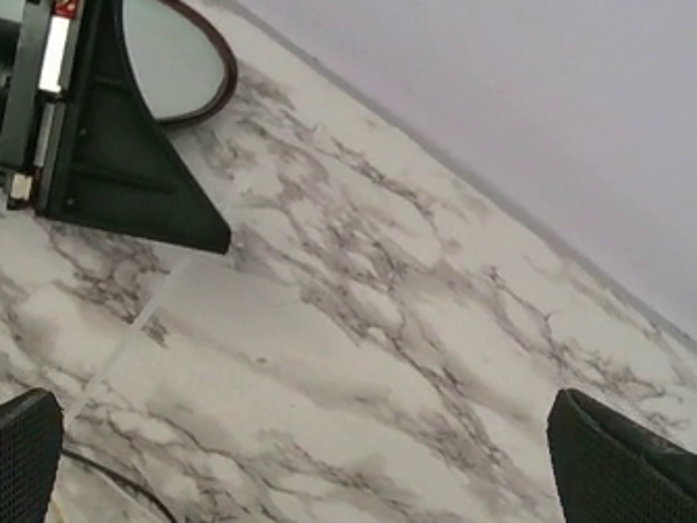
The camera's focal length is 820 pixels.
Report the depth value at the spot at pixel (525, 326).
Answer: It's about 0.575 metres away.
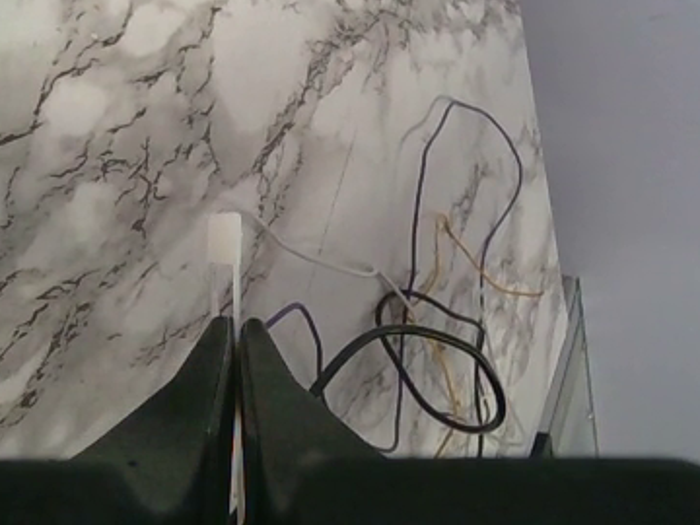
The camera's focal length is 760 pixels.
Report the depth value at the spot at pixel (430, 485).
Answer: It's about 0.034 metres away.
